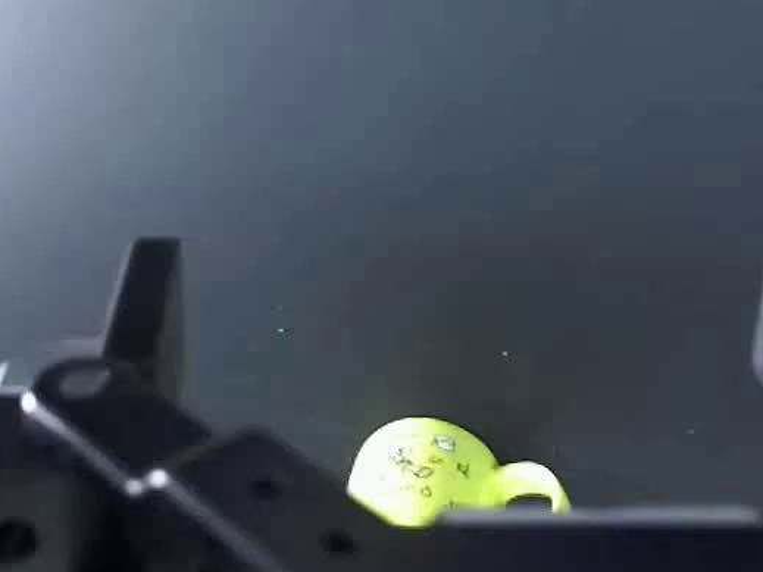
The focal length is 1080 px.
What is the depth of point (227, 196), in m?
0.580
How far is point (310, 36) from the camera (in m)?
0.542
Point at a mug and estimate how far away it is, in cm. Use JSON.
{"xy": [413, 472], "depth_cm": 53.7}
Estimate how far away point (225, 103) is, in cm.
56.4
